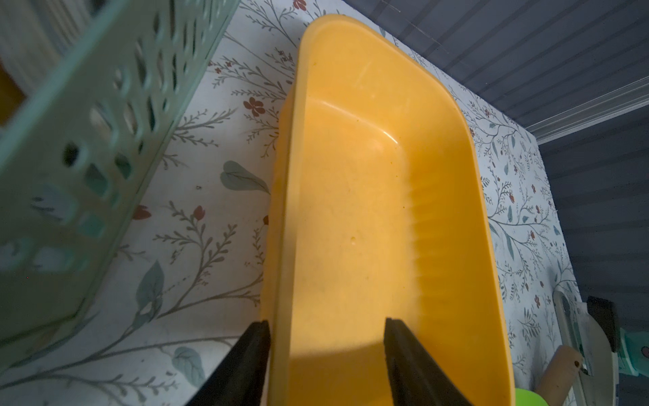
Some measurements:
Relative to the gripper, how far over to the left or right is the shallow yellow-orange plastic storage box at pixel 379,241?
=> 0.049 m right, more or less.
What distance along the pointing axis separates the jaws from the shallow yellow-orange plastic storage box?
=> Around 0.098 m forward.
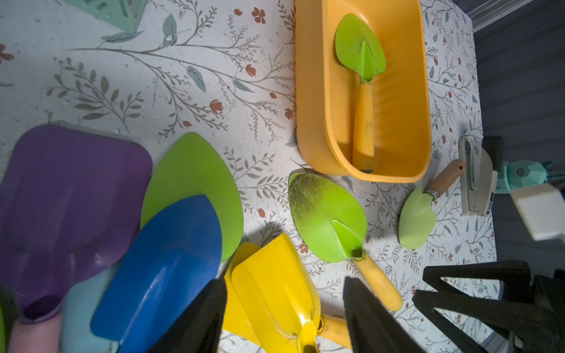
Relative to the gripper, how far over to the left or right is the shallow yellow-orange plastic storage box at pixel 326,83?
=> 0.037 m right, more or less.
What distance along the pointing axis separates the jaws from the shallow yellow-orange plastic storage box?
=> Around 0.115 m forward.
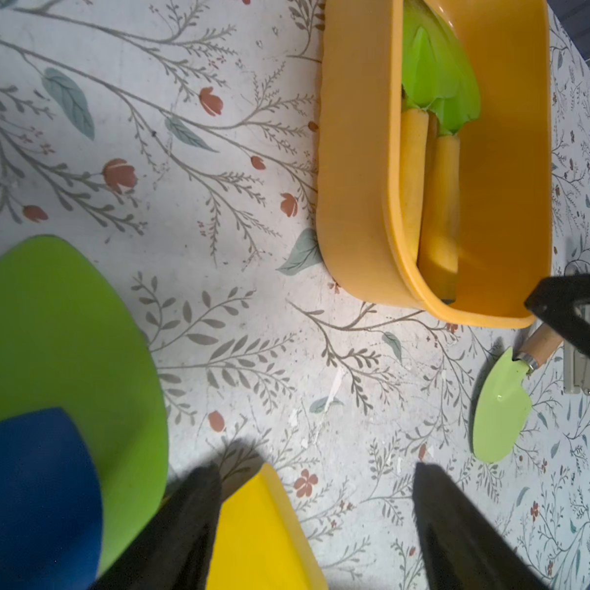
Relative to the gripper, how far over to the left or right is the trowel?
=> 0.173 m right, more or less.
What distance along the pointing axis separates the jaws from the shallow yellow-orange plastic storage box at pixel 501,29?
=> Around 0.238 m forward.
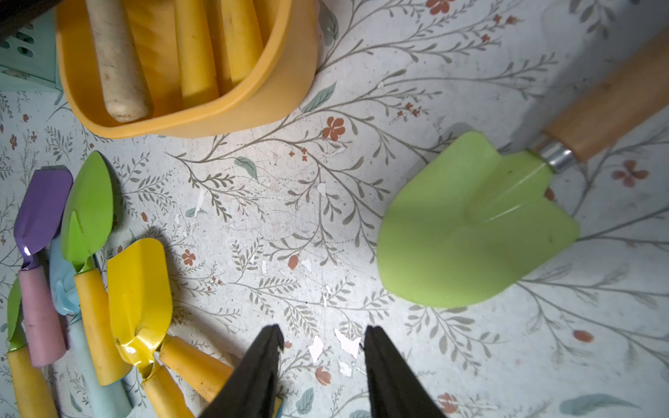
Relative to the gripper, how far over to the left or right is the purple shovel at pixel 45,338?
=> 0.308 m left, more or less.
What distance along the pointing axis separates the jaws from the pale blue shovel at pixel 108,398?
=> Around 0.062 m forward.
